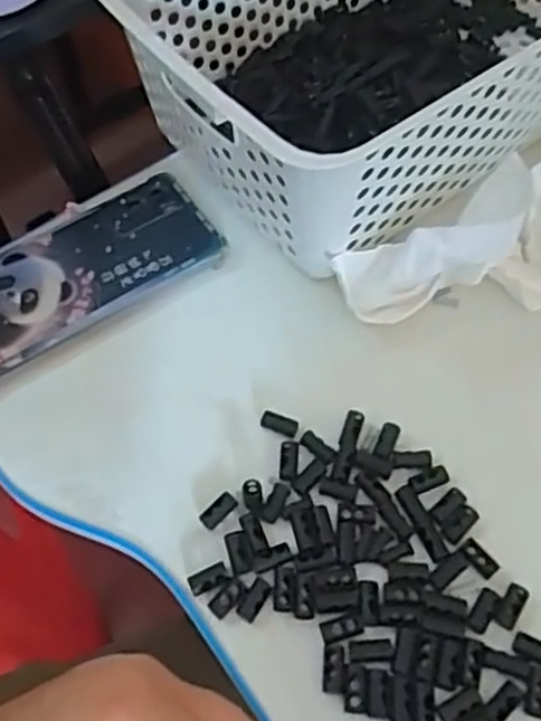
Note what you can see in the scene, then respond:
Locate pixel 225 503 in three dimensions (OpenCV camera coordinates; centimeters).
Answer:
(-2.2, 6.6, 37.7)

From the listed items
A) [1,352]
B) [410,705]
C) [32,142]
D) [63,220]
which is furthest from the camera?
[32,142]

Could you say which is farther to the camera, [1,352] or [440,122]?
[1,352]

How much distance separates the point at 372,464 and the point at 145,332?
149 mm

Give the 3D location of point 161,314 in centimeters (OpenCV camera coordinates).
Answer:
(-6.3, -2.8, 44.7)

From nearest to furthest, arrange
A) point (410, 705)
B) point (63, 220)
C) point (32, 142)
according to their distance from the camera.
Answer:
point (410, 705) → point (63, 220) → point (32, 142)

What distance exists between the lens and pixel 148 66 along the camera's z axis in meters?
0.443

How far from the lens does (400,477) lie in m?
0.381

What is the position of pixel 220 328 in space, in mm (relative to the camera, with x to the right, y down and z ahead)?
(-28, -20, 440)

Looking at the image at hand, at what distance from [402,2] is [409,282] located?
27.5 cm

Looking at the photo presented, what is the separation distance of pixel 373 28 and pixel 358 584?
1.267 feet

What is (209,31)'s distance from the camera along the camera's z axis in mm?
498

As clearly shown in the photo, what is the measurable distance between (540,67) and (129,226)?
246mm

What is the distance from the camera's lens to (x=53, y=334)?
423 millimetres

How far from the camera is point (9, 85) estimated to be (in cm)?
56.8

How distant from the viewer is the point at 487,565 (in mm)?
362

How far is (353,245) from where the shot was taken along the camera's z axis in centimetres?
42.4

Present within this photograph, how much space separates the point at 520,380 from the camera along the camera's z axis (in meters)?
0.411

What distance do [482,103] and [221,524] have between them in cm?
24.8

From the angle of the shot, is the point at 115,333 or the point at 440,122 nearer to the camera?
the point at 440,122

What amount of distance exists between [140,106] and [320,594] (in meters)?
0.415

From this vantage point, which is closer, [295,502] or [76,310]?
[295,502]

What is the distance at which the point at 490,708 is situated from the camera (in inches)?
13.08
